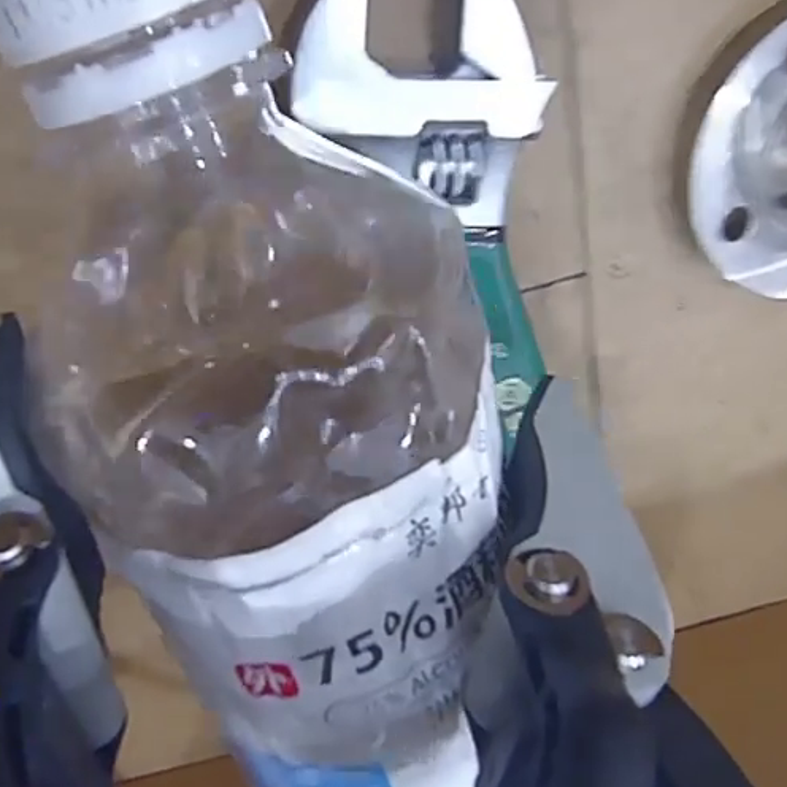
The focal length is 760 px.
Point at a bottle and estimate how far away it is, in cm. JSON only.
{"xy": [259, 348], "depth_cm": 8.4}
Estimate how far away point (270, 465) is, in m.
0.083
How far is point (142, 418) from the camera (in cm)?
8.6
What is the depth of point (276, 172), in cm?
8.5
